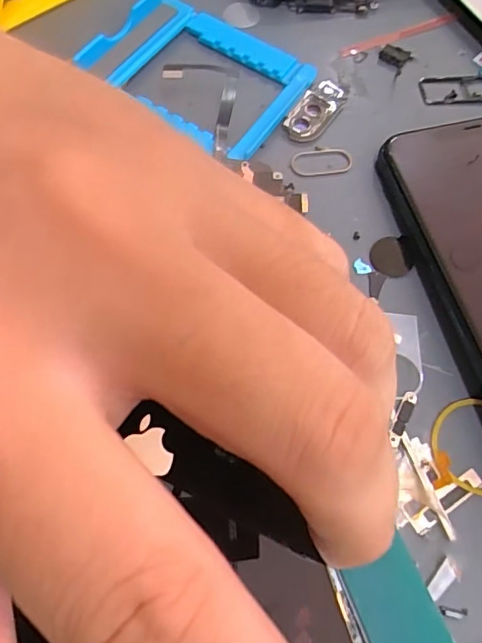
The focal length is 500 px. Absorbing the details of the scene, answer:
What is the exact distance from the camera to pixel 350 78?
0.215m

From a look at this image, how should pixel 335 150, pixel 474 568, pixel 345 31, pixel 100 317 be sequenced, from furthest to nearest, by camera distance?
pixel 345 31 → pixel 335 150 → pixel 474 568 → pixel 100 317

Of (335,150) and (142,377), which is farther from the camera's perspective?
(335,150)

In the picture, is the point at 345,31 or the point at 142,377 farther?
the point at 345,31

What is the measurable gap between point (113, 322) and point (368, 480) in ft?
0.148

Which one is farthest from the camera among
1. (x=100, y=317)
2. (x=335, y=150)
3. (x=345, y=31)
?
(x=345, y=31)

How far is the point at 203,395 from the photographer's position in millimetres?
73

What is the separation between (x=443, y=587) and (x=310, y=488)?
95 millimetres

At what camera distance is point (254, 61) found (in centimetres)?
21.2

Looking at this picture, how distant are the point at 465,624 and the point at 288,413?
4.48 inches

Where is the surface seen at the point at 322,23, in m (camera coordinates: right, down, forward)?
(0.038, -0.139, 0.228)

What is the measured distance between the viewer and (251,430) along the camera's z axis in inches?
2.87

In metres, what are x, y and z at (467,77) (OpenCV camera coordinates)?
(0.101, -0.109, 0.220)

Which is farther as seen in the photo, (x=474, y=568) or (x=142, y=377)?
(x=474, y=568)

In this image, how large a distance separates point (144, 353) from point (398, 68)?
205 millimetres

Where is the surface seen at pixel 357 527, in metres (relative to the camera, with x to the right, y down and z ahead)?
(0.019, 0.034, 0.085)

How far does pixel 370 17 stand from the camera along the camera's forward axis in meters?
0.230

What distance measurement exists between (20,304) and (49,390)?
1.2cm

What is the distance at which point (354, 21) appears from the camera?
228mm

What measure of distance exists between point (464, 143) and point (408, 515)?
140 millimetres

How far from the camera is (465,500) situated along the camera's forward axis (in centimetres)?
15.5

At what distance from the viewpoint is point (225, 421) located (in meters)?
0.073

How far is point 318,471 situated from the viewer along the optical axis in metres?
0.075
